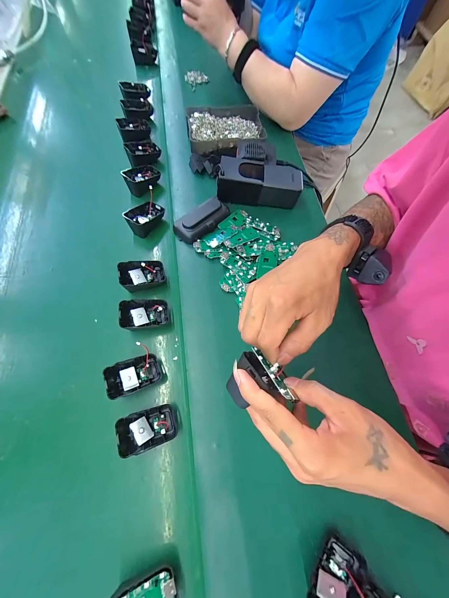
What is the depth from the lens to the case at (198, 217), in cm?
42.7
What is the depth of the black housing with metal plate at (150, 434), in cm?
29.7
